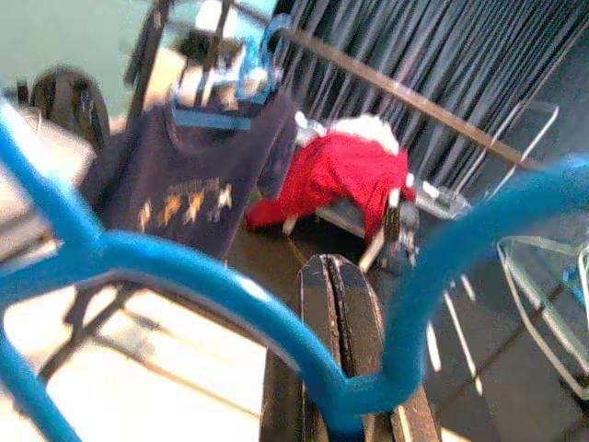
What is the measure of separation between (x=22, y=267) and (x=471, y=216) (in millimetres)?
89

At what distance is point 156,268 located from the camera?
0.231ft

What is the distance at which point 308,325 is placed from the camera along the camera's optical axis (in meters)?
0.076

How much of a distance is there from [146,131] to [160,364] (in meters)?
0.718

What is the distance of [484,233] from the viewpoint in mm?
59

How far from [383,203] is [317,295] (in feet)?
5.375

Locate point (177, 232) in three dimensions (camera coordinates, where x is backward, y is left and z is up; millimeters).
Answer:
(-688, 218, -30)

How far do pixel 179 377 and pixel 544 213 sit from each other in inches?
43.91

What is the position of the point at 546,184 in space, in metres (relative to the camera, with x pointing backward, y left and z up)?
(-0.058, -0.039, 0.005)

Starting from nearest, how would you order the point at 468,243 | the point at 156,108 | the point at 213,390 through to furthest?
1. the point at 468,243
2. the point at 156,108
3. the point at 213,390

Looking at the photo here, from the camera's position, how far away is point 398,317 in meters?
0.065

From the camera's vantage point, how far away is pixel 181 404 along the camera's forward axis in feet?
3.168

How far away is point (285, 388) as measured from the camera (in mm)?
67

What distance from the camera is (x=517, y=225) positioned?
2.29 inches

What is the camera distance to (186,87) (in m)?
0.582

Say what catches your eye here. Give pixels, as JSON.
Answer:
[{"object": "clothes rail", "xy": [397, 87]}, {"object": "blue hanger", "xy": [220, 295]}]

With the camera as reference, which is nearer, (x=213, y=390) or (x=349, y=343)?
(x=349, y=343)

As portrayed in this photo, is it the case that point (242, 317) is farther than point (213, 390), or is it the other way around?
point (213, 390)
